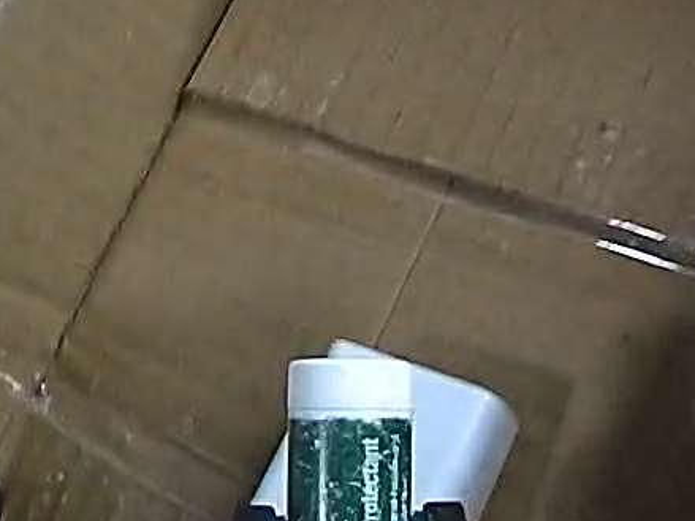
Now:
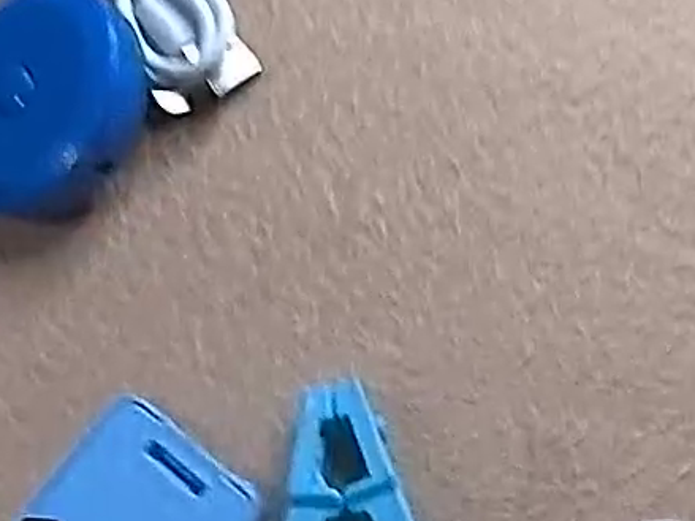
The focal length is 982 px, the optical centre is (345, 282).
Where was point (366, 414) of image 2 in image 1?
out of view
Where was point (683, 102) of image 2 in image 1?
out of view
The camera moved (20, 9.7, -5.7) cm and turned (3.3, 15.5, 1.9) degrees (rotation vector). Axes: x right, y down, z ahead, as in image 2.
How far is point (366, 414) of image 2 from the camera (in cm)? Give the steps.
Same point in image 1: out of view, so can't triangulate
Estimated depth ≈ 16.0 cm
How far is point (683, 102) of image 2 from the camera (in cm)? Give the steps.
Same point in image 1: out of view, so can't triangulate
Estimated depth ≈ 18.4 cm
